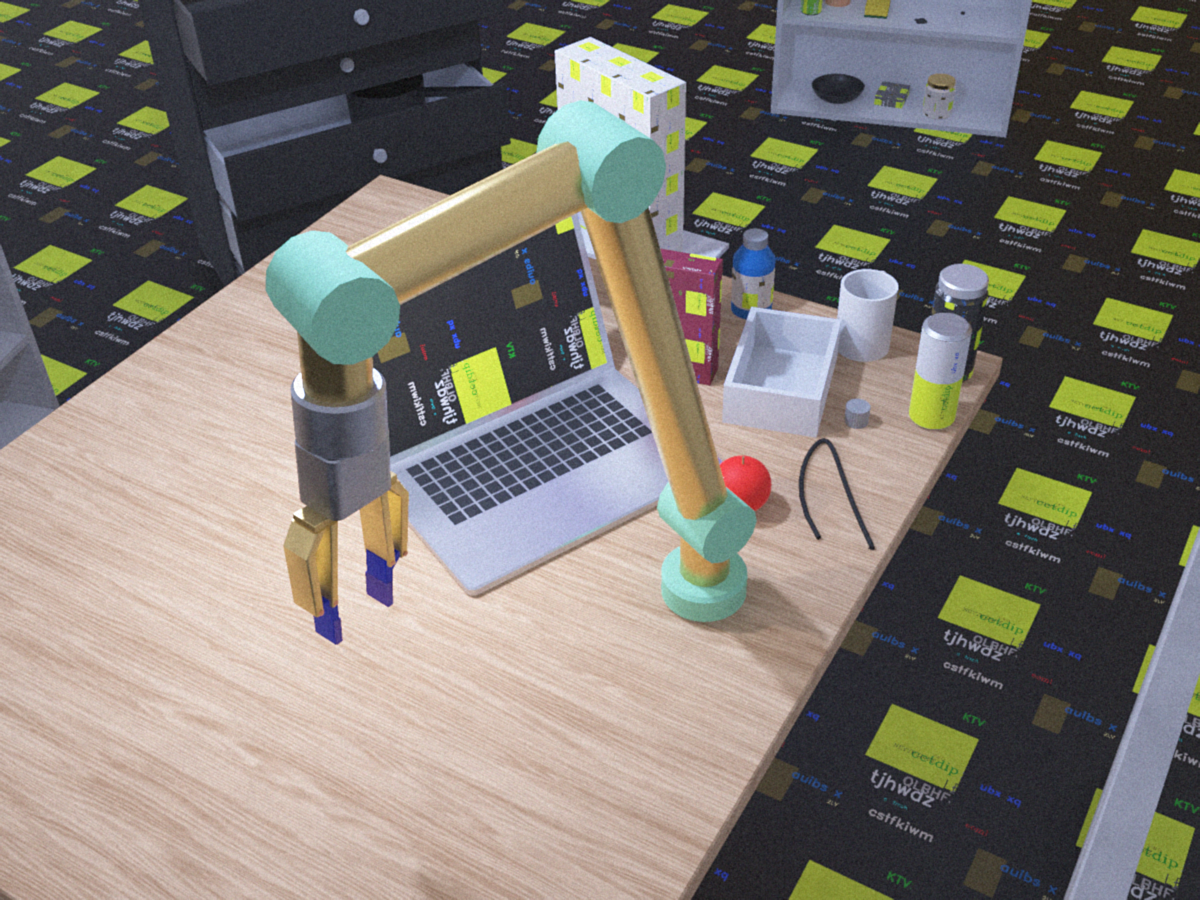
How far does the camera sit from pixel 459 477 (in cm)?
151.0

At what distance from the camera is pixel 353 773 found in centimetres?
122.8

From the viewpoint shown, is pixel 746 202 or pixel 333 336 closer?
pixel 333 336

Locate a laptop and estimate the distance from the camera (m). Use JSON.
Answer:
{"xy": [515, 413], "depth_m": 1.595}

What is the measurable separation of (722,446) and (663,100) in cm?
39.5

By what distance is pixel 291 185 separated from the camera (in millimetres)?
2674

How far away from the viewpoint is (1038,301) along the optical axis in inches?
114.49

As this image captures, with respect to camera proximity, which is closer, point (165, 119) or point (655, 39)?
point (165, 119)

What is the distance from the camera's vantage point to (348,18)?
2528 millimetres

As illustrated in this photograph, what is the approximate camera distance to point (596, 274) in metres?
1.836

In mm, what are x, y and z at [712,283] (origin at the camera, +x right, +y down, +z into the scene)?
(128, -190, 1547)

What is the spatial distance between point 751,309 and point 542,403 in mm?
287

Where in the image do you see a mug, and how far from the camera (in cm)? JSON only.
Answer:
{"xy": [866, 314], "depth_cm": 162.9}

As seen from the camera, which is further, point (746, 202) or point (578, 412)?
point (746, 202)

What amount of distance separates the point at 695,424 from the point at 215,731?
53.3 cm

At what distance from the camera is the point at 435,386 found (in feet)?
5.044

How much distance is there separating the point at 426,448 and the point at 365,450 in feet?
1.907

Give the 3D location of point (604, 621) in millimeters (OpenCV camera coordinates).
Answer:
(5, 172, 1360)

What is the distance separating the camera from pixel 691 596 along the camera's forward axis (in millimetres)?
1336
